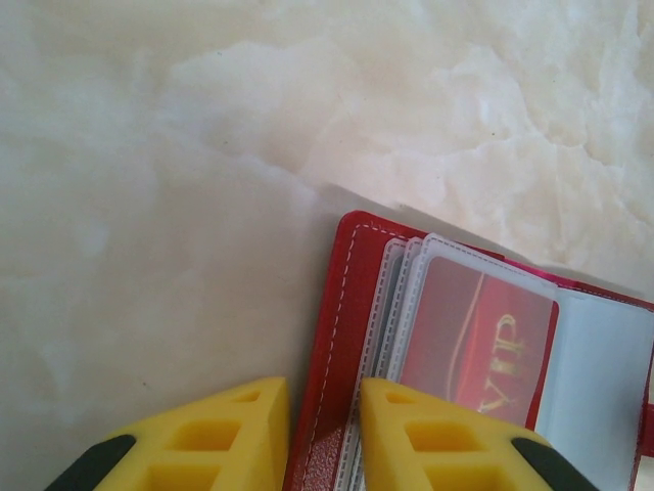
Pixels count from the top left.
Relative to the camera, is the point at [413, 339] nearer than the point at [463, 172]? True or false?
True
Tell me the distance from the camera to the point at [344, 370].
92 millimeters or so.
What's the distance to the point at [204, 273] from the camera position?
The depth is 85 millimeters.
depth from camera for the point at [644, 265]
Roughly 173 millimeters from the viewpoint.
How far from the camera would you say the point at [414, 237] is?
Depth: 99 millimeters.
